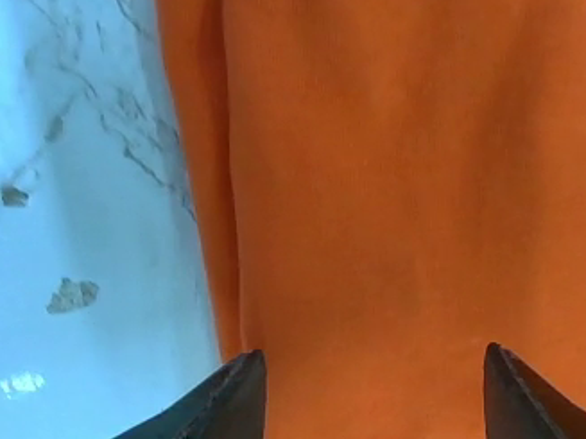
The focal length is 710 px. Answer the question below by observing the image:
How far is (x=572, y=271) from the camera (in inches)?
6.40

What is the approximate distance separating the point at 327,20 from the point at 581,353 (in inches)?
4.09

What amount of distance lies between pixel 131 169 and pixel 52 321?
3.8 cm

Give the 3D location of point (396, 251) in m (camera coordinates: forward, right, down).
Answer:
(0.157, 0.024, 0.007)

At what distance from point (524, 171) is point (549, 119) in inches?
0.49

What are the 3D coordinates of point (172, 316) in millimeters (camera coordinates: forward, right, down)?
(165, -27, 22)

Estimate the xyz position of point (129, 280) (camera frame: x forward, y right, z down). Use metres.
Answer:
(0.160, -0.036, 0.014)

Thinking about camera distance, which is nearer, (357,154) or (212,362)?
(357,154)

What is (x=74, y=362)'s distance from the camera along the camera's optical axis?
16.3 centimetres

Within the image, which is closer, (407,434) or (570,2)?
(570,2)

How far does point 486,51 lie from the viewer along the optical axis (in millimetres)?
148

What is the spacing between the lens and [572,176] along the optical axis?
0.509ft

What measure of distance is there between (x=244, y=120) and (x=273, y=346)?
0.164 ft

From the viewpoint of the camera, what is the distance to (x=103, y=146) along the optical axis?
151 millimetres

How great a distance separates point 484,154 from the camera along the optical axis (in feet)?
0.507

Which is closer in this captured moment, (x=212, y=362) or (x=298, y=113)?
(x=298, y=113)

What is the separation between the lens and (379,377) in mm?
164

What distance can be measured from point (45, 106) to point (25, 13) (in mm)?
17

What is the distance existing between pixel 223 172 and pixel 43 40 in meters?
0.041

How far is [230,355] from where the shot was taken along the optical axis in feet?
0.542

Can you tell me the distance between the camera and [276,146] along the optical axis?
0.147 meters
